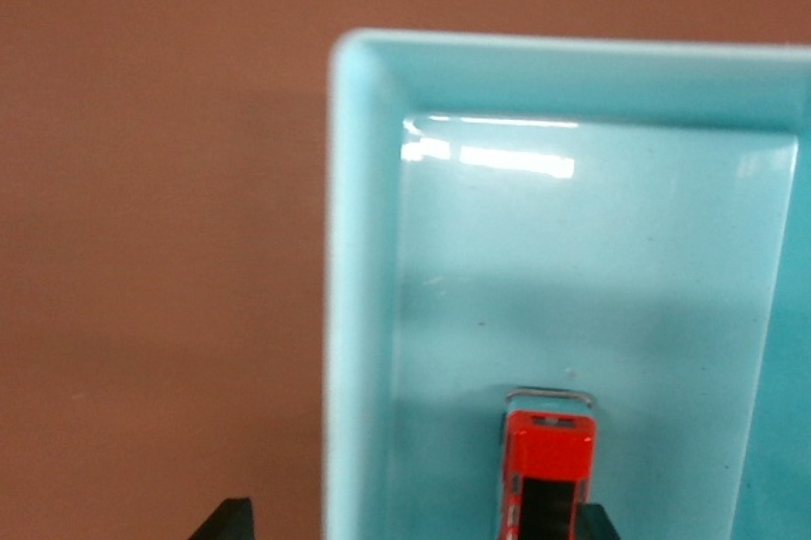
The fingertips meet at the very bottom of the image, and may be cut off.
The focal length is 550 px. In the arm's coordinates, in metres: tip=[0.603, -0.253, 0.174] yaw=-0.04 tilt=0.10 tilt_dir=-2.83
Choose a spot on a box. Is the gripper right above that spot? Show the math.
Box: at (653, 227)
Where the gripper would land: (460, 372)
Gap right in the picture ≈ 0.112 m
Gap up in the picture ≈ 0.088 m
Picture right, in the arm's axes = (cos(yaw), sin(yaw)) = (cos(-0.04), sin(-0.04)) = (0.999, -0.040)
Picture up, in the arm's axes = (-sin(yaw), cos(yaw)) = (0.040, 0.999)
Move = gap right × picture right + gap up × picture up = 0.112 × (0.999, -0.040) + 0.088 × (0.040, 0.999) = (0.115, 0.083) m
New position = tip + move = (0.603, -0.253) + (0.115, 0.083) = (0.718, -0.170) m
Distance to move = √(0.115² + 0.083²) = 0.142 m
Lined up (within 0.02 m)? 0.142 ≥ 0.02, so no
